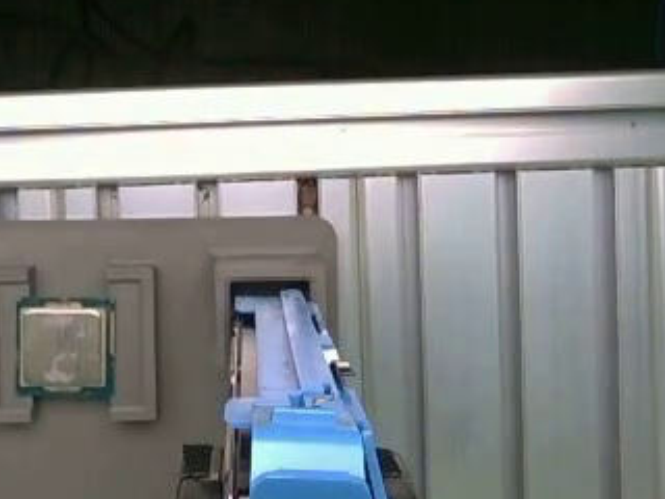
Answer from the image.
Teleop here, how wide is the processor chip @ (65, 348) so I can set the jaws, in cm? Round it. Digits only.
4
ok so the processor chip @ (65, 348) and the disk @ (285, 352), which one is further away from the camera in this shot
processor chip
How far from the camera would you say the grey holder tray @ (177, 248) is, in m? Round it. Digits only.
0.32
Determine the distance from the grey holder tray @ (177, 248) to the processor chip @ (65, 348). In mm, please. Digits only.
56
